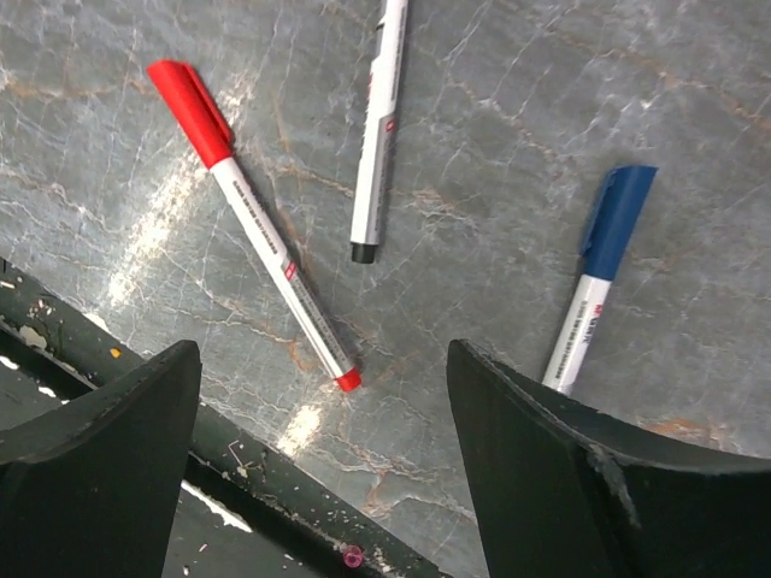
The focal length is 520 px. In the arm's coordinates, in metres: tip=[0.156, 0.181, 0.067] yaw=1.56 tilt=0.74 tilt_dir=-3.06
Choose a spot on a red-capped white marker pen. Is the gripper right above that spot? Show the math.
Red-capped white marker pen: at (254, 231)
Where the gripper would land: (339, 311)
Offset right in the image ≈ -0.030 m
Offset up in the image ≈ 0.032 m
Image right, in the arm's axes = (cos(yaw), sin(yaw)) = (cos(1.56), sin(1.56)) = (0.011, 1.000)
Image up, in the arm's axes = (-sin(yaw), cos(yaw)) = (-1.000, 0.011)
Move = offset right × image right + offset up × image up = -0.030 × (0.011, 1.000) + 0.032 × (-1.000, 0.011) = (-0.032, -0.030) m
Goal = tip + move = (0.156, 0.181) + (-0.032, -0.030) = (0.124, 0.151) m
Distance to move = √((-0.032)² + (-0.030)²) = 0.044 m
Lined up (within 0.02 m)? 0.044 ≥ 0.02, so no
